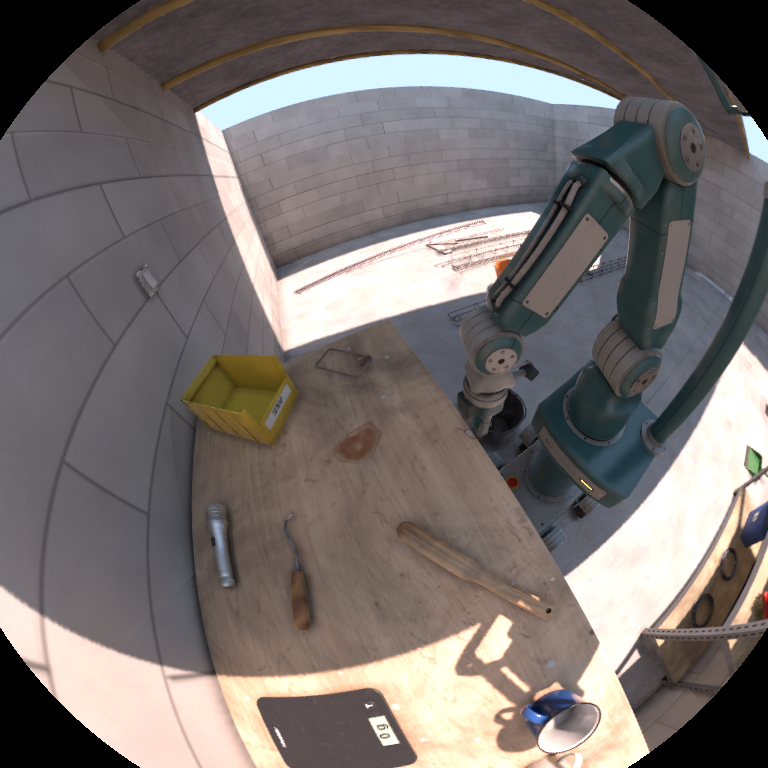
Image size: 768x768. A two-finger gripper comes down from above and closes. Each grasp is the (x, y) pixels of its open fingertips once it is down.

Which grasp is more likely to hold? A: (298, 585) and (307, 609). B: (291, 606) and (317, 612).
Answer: B

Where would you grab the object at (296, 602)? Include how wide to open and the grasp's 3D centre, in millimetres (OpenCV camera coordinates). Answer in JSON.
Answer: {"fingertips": [[284, 604], [324, 610]], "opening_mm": 71, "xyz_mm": [-124, 348, 313]}

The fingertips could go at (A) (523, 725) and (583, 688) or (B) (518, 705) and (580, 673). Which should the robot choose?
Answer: A

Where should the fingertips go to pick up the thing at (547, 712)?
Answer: [[526, 727], [587, 694]]

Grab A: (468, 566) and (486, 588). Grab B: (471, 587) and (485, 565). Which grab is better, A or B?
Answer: B

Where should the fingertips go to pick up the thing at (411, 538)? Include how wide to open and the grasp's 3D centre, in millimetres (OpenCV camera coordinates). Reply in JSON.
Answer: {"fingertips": [[463, 588], [482, 560]], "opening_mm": 49, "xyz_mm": [128, 272, 311]}

